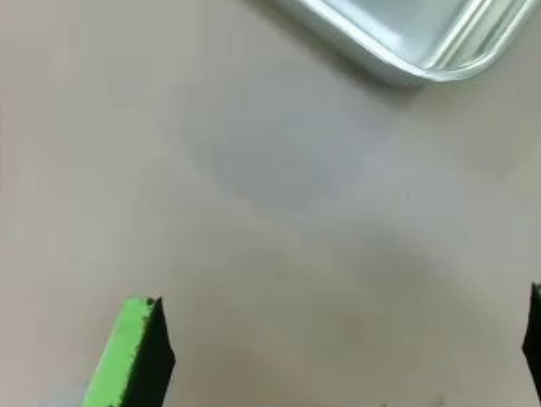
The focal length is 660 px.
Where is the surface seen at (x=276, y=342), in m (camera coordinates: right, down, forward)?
(0.002, 0.055, 0.255)

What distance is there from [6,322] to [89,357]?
37 mm

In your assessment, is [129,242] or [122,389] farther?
[129,242]

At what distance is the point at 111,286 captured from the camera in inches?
9.89

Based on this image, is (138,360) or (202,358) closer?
(138,360)

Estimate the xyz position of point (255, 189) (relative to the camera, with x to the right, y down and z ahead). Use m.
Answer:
(-0.006, -0.005, 0.254)

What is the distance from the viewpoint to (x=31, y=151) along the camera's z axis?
0.819ft

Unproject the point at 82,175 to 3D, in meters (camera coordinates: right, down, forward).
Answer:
(-0.074, -0.010, 0.251)

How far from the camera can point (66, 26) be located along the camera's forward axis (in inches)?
9.86

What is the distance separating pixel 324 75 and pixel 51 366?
0.525 ft

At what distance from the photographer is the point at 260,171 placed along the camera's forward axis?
0.255 metres

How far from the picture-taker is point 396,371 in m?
0.257

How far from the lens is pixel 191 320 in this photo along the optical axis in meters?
0.253

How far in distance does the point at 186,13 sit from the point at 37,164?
85 mm

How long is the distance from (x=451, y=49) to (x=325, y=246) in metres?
0.095

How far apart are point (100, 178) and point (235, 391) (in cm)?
9.8

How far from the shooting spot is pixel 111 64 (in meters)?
0.251

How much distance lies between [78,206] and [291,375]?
4.17 inches

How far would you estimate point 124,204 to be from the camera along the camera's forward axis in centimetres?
25.2

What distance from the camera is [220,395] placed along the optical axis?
0.253 meters

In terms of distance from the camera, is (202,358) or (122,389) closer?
(122,389)
